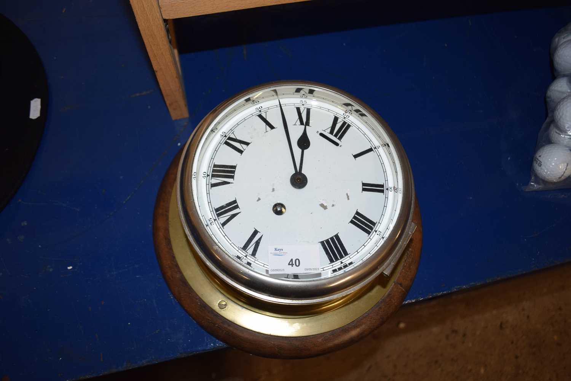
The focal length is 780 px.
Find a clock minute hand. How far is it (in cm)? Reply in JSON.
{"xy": [287, 137], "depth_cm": 70.4}
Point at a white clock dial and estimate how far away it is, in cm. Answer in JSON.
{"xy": [297, 180], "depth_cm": 68.2}
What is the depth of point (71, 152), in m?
0.806
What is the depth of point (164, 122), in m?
0.822
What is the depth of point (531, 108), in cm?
85.8
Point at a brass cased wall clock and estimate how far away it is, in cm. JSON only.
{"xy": [288, 220], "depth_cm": 67.3}
